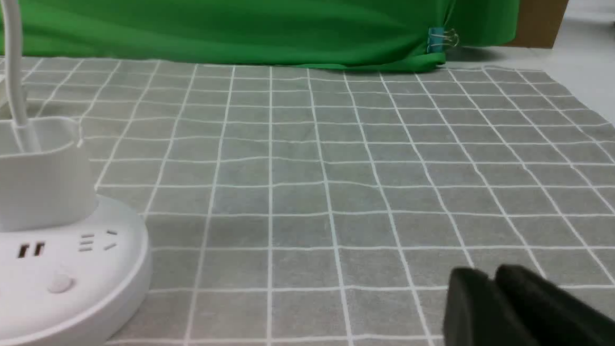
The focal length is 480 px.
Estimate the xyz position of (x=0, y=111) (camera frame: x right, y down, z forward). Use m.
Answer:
(-0.284, -0.057, 0.451)

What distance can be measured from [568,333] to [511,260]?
28.1 cm

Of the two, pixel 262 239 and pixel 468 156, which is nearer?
pixel 262 239

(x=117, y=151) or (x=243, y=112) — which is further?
(x=243, y=112)

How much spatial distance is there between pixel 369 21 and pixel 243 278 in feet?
1.357

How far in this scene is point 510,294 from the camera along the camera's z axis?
0.316 feet

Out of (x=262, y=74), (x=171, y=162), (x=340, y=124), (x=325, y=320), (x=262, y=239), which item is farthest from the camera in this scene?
(x=262, y=74)

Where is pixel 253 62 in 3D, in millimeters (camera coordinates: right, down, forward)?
(-71, -145, 630)

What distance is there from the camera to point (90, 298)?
10.60 inches

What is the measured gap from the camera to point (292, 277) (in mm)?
322

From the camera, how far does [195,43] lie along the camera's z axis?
2.036 feet

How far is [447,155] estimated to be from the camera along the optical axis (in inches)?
18.00

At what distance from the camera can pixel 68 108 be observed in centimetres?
51.2

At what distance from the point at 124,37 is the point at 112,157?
24.9 cm

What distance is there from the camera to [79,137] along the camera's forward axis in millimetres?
301

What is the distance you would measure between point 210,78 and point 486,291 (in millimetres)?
537

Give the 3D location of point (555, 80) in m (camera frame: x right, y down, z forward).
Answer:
(0.321, -0.119, 0.619)

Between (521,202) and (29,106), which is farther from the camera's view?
(29,106)

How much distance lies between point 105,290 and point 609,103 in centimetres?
57.7

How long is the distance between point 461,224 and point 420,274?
0.225 feet

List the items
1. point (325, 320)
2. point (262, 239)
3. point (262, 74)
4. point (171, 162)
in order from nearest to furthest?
point (325, 320) → point (262, 239) → point (171, 162) → point (262, 74)

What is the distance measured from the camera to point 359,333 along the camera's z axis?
285 millimetres

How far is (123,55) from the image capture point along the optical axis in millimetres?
628
